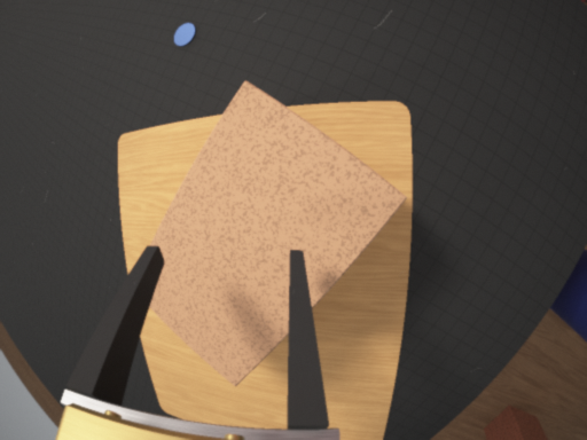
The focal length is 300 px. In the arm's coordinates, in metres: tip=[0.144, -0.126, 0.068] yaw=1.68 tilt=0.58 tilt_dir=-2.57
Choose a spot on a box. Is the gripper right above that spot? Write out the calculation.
Box: at (253, 226)
Where the gripper would land: (244, 244)
Gap right in the image: about 0.005 m
Gap up in the image: about 0.010 m
Image right, in the arm's axes = (cos(yaw), sin(yaw)) = (cos(1.68), sin(1.68)) = (-0.109, 0.994)
Image up, in the arm's axes = (-sin(yaw), cos(yaw)) = (-0.994, -0.109)
Move = gap right * image right + gap up * image up = 0.005 * (-0.109, 0.994) + 0.010 * (-0.994, -0.109) = (-0.010, 0.004) m
New position = tip + move = (0.144, -0.126) + (-0.010, 0.004) = (0.134, -0.122) m
Length of the move = sqrt((-0.010)^2 + 0.004^2) = 0.011 m
Lined up (within 0.02 m)? 0.011 < 0.02, so yes
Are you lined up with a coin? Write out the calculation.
Coin: at (185, 34)
Where the gripper would land: (244, 244)
Gap right in the image: about -0.088 m
Gap up in the image: about 0.158 m
Image right, in the arm's axes = (cos(yaw), sin(yaw)) = (cos(1.68), sin(1.68)) = (-0.109, 0.994)
Image up, in the arm's axes = (-sin(yaw), cos(yaw)) = (-0.994, -0.109)
Move = gap right * image right + gap up * image up = -0.088 * (-0.109, 0.994) + 0.158 * (-0.994, -0.109) = (-0.147, -0.105) m
New position = tip + move = (0.144, -0.126) + (-0.147, -0.105) = (-0.003, -0.231) m
Length of the move = sqrt((-0.147)^2 + (-0.105)^2) = 0.181 m
Lined up (within 0.02 m)? 0.181 >= 0.02, so no
